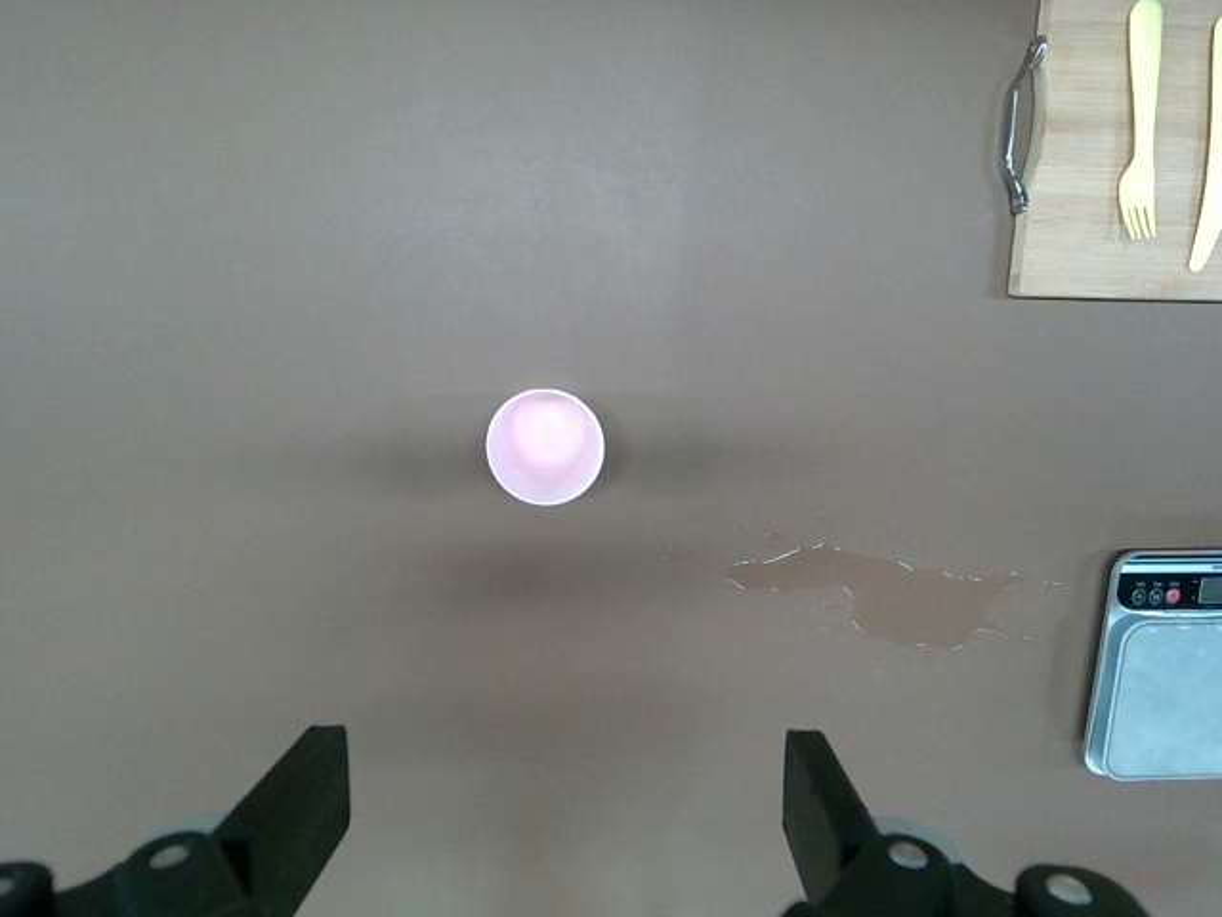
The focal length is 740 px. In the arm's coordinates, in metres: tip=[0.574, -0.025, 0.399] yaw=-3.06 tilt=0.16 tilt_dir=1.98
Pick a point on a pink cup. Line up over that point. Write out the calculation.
Pink cup: pixel (545, 438)
Spot straight below the gripper: (574, 422)
Gap right in the image ≈ -0.022 m
Gap up in the image ≈ -0.012 m
Image right, in the arm's axes = (cos(yaw), sin(yaw)) = (cos(-3.06), sin(-3.06)) = (-0.997, -0.082)
Image up, in the arm's axes = (-sin(yaw), cos(yaw)) = (0.082, -0.997)
Move = gap right × image right + gap up × image up = -0.022 × (-0.997, -0.082) + (-0.012) × (0.082, -0.997) = (0.021, 0.014) m
Target = tip + move = (0.574, -0.025) + (0.021, 0.014) = (0.595, -0.011) m
Distance to move = √(0.021² + 0.014²) = 0.025 m
Lined up before moving (within 0.02 m)? 0.025 ≥ 0.02, so no
